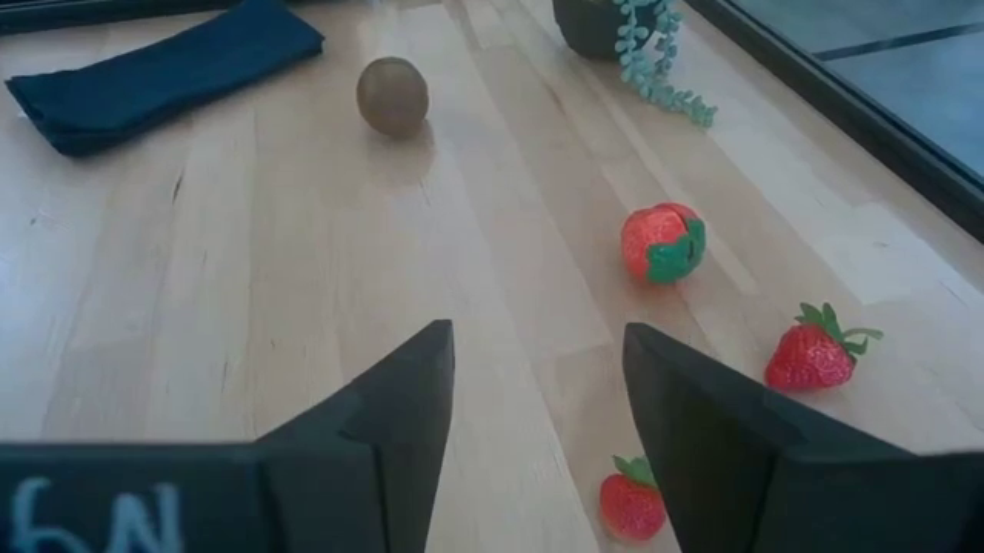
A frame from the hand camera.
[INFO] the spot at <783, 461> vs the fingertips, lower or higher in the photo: lower
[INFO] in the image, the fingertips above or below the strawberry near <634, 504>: above
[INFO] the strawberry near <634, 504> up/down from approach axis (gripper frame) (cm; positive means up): -9.8
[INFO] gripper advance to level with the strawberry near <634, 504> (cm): 5.8
